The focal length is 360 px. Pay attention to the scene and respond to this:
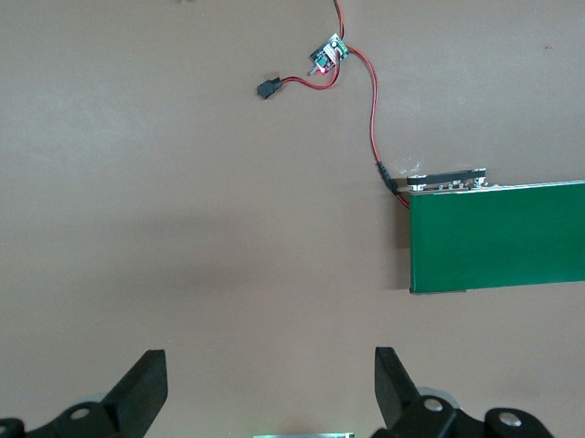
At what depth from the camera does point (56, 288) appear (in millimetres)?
623

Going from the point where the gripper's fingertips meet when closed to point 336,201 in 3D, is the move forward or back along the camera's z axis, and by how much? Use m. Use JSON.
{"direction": "forward", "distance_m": 0.412}

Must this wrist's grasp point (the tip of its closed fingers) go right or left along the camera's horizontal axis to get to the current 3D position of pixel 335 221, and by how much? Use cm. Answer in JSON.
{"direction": "right", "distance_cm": 7.7}

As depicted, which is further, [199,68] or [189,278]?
[189,278]

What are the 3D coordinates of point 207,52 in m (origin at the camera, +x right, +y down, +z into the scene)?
(-0.132, -0.259, 0.533)

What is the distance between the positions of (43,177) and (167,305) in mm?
296

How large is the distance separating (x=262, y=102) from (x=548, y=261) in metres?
0.486

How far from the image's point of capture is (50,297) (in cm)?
62.7

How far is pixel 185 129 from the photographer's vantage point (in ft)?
1.834

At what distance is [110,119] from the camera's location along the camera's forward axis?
558 mm

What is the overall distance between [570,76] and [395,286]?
415 mm

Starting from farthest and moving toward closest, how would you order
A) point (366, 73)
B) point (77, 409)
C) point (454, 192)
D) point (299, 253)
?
point (299, 253), point (366, 73), point (454, 192), point (77, 409)

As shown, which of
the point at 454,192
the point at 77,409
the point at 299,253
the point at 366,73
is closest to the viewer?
the point at 77,409

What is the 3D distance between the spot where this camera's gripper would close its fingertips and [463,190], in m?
0.434

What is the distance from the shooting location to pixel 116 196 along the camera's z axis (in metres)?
0.585

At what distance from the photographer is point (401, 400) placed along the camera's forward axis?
0.114 m

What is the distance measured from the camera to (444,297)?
607 millimetres

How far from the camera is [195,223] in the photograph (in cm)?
59.1

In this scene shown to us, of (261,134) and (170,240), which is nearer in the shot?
(261,134)

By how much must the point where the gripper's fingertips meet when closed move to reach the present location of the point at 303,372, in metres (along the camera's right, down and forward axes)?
(0.024, 0.212, 0.482)

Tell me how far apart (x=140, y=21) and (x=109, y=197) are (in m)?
0.278

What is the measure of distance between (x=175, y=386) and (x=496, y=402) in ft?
1.957

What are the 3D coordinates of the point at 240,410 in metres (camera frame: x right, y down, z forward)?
(-0.103, 0.356, 0.667)

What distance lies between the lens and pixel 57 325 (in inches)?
25.16

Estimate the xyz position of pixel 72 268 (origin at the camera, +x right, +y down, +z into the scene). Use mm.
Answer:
(-389, 80, 615)

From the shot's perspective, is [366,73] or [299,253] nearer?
[366,73]

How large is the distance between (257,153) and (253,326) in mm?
301
